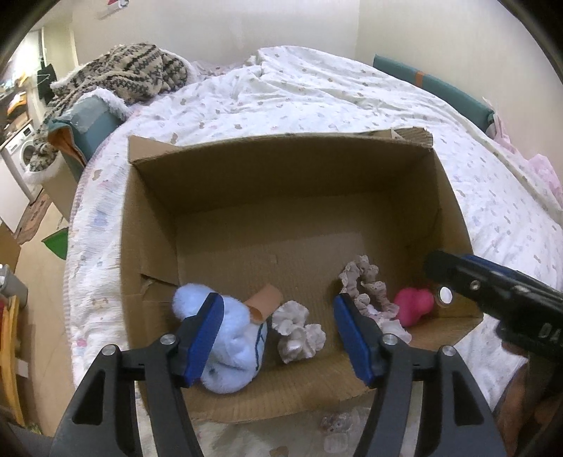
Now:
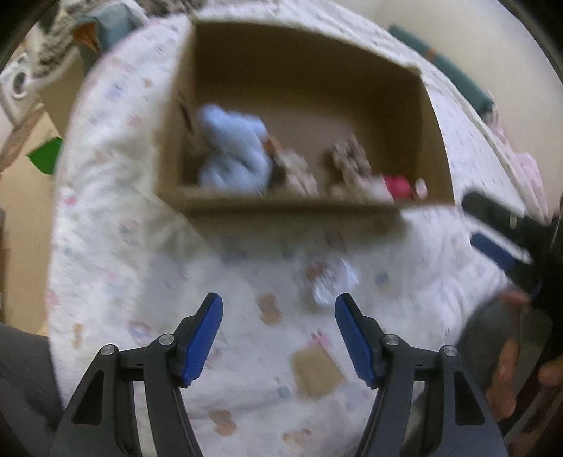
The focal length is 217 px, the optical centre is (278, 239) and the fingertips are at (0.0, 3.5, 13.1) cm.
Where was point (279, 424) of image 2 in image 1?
out of view
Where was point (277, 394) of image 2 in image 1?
out of view
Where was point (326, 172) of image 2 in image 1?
[335, 310]
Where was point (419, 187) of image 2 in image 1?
[443, 295]
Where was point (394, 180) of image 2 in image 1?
[414, 296]
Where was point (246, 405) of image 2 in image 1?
out of view
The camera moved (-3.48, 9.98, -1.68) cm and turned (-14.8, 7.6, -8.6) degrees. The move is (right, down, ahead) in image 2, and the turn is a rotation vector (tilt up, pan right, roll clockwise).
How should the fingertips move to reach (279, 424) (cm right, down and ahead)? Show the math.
In image 1: out of view, so can't triangulate
Estimated depth ≈ 12.8 cm
Right of the camera ≈ 0.0 cm
Down from the camera ≈ 15.1 cm
Offset = (right, down, depth) - fingertips = (0.0, 15.1, 12.8) - (0.0, 3.5, 13.1) = (0.0, 11.6, -0.3) cm
Is that point where the fingertips would close? no
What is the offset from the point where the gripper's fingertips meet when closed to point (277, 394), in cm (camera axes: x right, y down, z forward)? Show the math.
In image 1: out of view, so can't triangulate
Estimated depth ≈ 14.4 cm
Right of the camera ≈ -0.1 cm
Down from the camera ≈ 12.7 cm
Offset = (right, down, depth) - fingertips = (-0.1, 12.7, 14.4) - (0.0, 3.5, 13.1) = (-0.1, 9.2, 1.3) cm
Is that point where the fingertips would close? no
